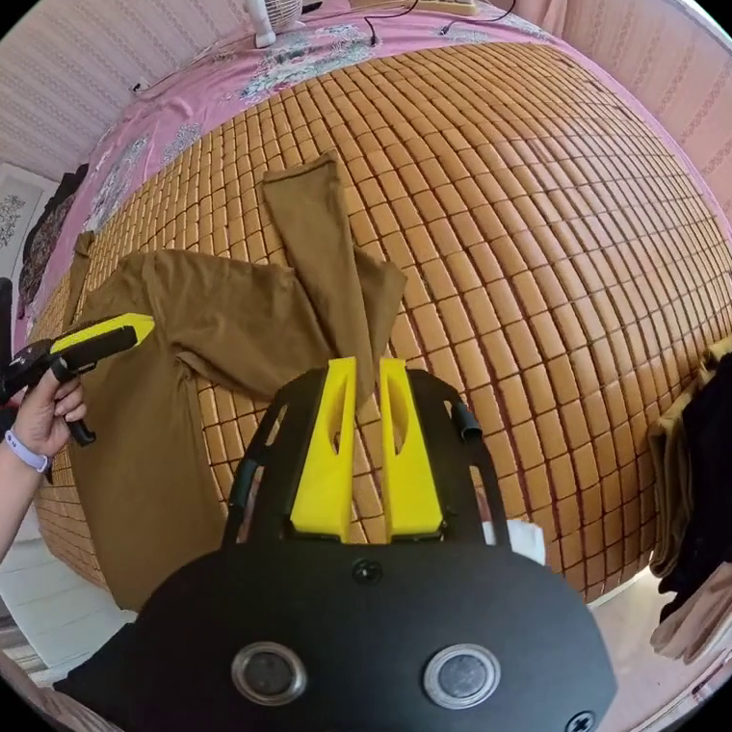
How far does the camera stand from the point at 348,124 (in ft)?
0.812

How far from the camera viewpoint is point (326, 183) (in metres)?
0.241

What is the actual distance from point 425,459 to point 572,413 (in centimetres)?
18.2

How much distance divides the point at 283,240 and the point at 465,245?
0.565 ft

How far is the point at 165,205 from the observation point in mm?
302

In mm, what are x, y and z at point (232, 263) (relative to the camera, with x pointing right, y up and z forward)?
(-142, 108, 255)

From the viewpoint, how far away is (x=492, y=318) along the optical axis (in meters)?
0.197

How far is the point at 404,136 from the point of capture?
9.06 inches

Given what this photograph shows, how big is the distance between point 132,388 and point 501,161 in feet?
1.665

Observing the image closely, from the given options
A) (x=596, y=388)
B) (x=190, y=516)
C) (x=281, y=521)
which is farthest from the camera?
(x=190, y=516)

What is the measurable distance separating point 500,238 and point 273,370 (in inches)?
9.08

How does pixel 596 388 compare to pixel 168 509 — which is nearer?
pixel 596 388

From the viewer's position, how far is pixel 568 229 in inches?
7.45

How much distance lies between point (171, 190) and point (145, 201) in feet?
0.259

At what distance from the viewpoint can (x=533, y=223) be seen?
196 mm

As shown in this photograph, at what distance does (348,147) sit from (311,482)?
323 mm

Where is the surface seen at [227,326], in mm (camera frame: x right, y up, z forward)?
(-138, 39, 248)

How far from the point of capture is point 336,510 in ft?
0.199

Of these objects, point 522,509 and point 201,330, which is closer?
point 522,509

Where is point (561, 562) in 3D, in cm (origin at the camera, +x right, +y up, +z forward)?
(17.1, -17.5, 16.2)

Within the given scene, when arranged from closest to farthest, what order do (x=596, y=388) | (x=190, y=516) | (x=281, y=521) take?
1. (x=281, y=521)
2. (x=596, y=388)
3. (x=190, y=516)

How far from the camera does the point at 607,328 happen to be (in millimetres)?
176

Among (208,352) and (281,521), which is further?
(208,352)
